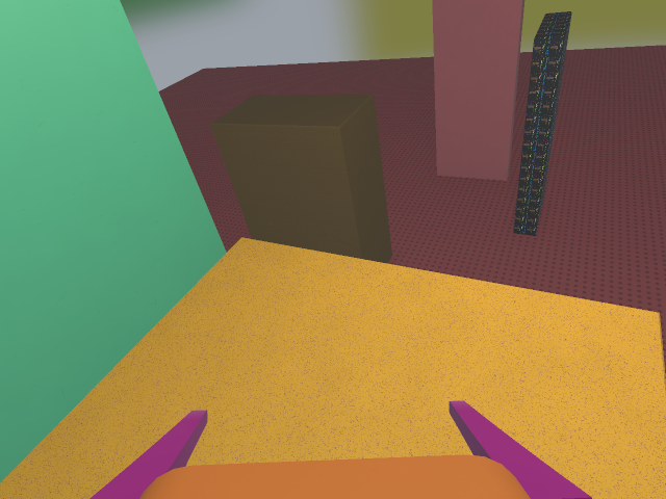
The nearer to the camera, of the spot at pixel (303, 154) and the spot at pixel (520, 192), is the spot at pixel (303, 154).
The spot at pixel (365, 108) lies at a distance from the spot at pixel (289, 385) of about 1.19 metres.
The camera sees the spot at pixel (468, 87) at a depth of 2.13 metres.
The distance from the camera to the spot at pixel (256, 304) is 0.67 metres.
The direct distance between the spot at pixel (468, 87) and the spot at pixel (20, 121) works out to 2.04 metres.
